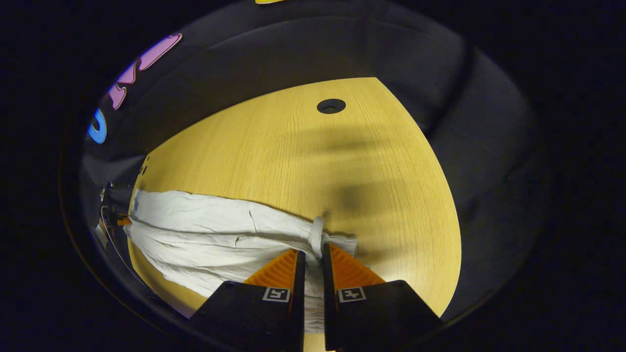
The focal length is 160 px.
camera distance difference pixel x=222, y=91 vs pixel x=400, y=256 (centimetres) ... 17.8
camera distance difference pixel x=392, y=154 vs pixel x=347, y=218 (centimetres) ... 2.4
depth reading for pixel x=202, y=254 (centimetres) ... 14.6
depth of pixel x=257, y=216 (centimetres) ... 16.1
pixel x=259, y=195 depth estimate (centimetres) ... 18.2
